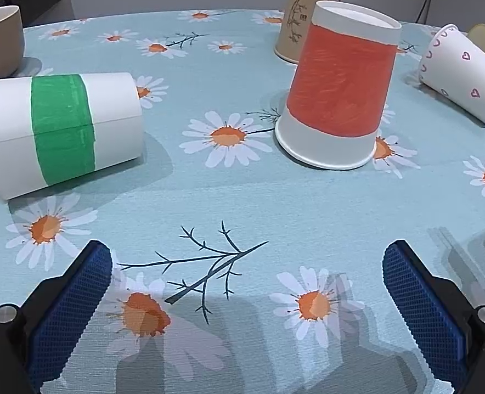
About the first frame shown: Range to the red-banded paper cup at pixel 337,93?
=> The red-banded paper cup at pixel 337,93 has a depth from the camera of 17.8 cm.
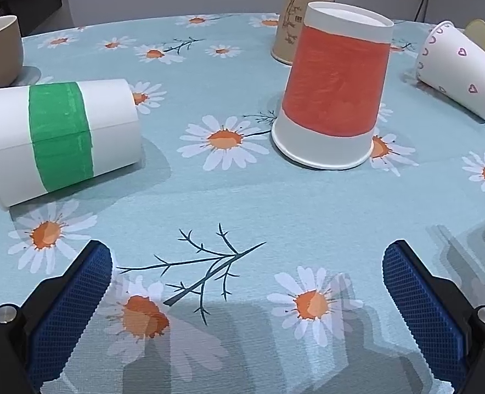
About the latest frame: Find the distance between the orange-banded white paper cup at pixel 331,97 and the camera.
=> The distance from the camera to the orange-banded white paper cup at pixel 331,97 comes out to 18.0 cm.
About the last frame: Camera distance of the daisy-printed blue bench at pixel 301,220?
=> The daisy-printed blue bench at pixel 301,220 is at a depth of 18.2 cm.
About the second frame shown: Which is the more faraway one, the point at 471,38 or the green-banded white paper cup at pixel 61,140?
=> When the point at 471,38 and the green-banded white paper cup at pixel 61,140 are compared by camera distance, the farther is the point at 471,38.
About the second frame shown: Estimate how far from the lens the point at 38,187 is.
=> The point at 38,187 is at a depth of 16.1 cm.
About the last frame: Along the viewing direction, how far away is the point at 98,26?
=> The estimated depth of the point at 98,26 from the camera is 42.1 cm.
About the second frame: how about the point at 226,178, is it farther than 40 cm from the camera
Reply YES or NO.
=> NO
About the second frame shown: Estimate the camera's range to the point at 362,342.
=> The point at 362,342 is at a depth of 13.3 cm.
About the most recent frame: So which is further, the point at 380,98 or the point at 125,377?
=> Between the point at 380,98 and the point at 125,377, the object deeper in the scene is the point at 380,98.
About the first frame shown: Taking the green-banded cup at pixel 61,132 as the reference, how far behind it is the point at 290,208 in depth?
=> The point at 290,208 is more remote from the camera than the green-banded cup at pixel 61,132 by 3.7 cm.
